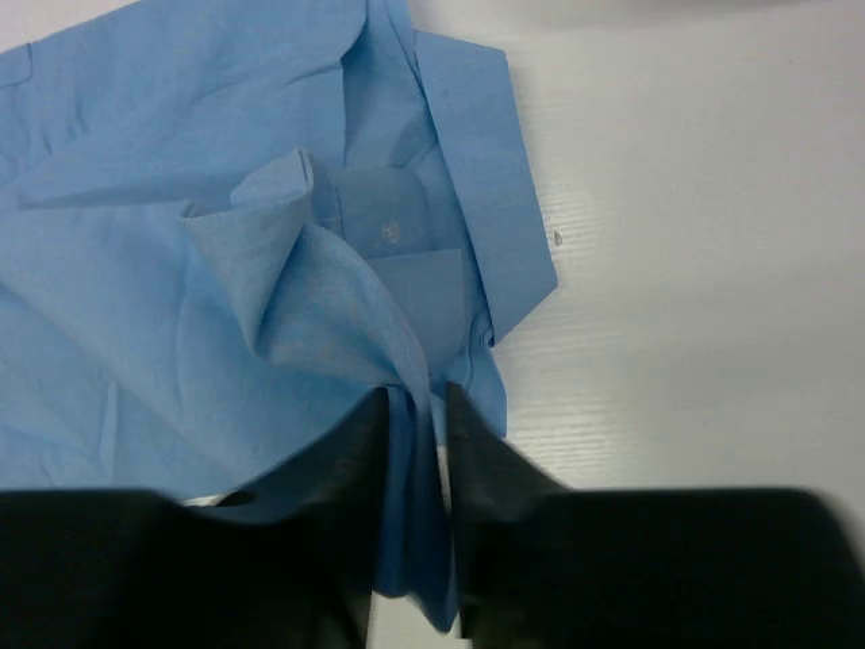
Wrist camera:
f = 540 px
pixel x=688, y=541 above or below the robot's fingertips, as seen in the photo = below
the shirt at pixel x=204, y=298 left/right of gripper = left
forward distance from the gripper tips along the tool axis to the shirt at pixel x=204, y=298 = 94 millimeters
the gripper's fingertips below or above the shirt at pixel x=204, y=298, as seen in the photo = below
